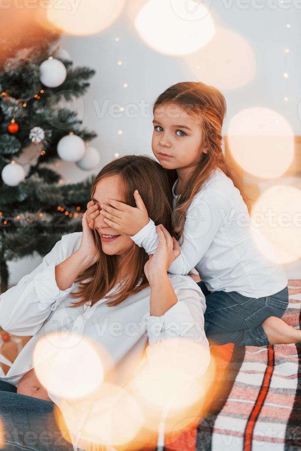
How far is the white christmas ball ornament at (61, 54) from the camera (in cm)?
226.4
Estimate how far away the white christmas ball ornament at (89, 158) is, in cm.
238.9
